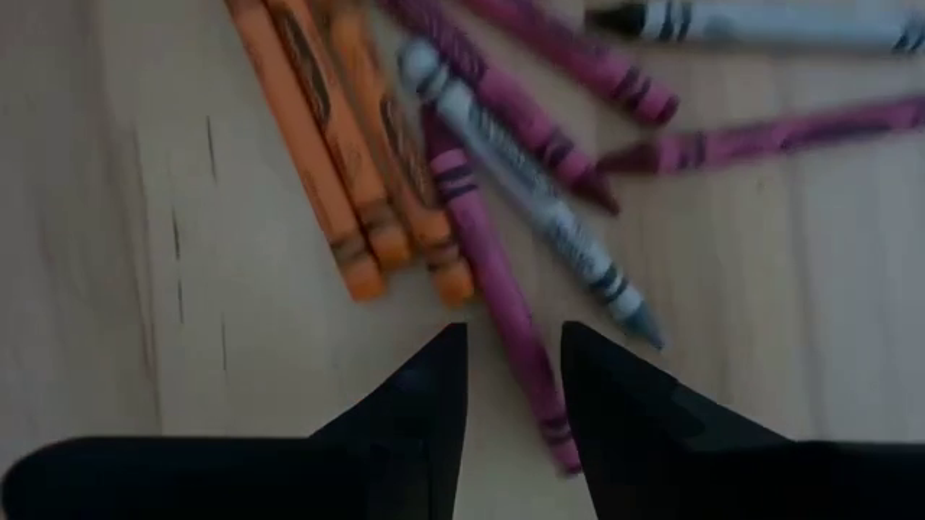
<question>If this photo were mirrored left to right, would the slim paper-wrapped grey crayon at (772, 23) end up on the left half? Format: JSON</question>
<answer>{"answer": "yes"}</answer>
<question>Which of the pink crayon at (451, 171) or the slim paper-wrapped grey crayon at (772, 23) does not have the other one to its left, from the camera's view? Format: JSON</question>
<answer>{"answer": "the pink crayon"}</answer>
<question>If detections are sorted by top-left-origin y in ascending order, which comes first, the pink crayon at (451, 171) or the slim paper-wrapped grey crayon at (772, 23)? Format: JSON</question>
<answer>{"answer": "the slim paper-wrapped grey crayon"}</answer>
